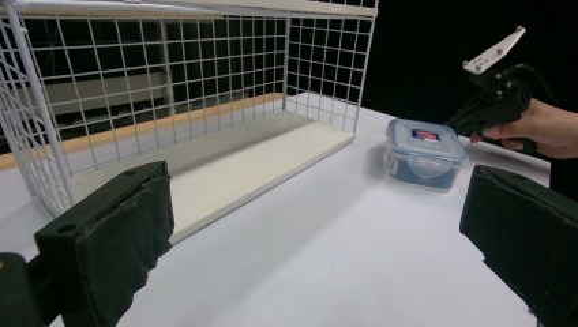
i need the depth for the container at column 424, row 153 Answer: About 358 mm from the camera.
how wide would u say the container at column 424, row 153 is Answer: My estimate is 90 mm.
